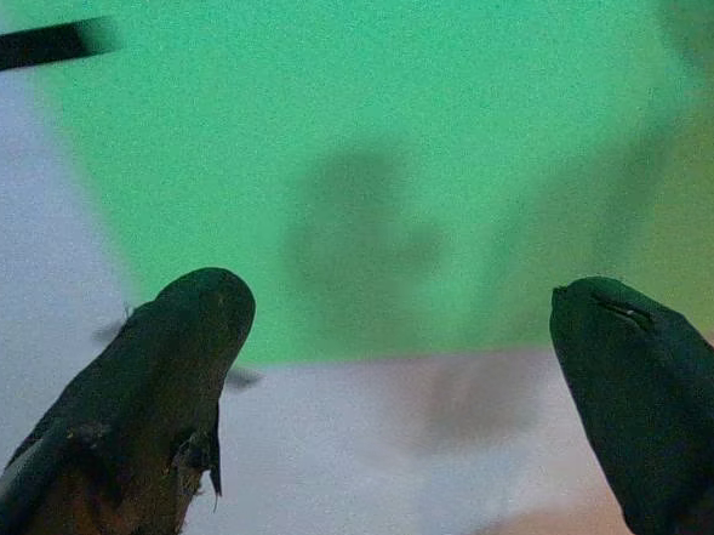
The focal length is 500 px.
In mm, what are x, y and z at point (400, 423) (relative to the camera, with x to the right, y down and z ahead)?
(43, 155, 491)

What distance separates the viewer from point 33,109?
1.053 ft

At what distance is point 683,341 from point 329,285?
33.3 cm

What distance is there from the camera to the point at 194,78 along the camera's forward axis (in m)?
0.306

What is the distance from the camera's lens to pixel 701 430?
0.061 meters

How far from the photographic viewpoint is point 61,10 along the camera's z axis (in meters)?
0.285

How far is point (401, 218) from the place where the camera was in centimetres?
36.0

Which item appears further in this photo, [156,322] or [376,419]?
[376,419]

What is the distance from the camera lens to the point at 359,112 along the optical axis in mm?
316

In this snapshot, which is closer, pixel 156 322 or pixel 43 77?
pixel 156 322

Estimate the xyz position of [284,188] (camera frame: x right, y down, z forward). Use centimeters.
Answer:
(-5.1, -5.6, 35.0)

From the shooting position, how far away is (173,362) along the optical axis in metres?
0.070

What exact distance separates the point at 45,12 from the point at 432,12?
8.88 inches

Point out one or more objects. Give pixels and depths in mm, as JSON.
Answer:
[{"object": "green wall", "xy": [366, 153], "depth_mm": 332}]

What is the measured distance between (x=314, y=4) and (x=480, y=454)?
1.458ft

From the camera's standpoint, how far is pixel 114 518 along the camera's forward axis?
0.061m

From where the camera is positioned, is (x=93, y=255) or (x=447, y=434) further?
(x=447, y=434)

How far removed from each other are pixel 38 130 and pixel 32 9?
3.05 inches
